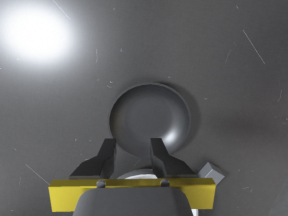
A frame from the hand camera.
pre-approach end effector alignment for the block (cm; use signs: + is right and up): [13, -13]
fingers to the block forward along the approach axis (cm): 12
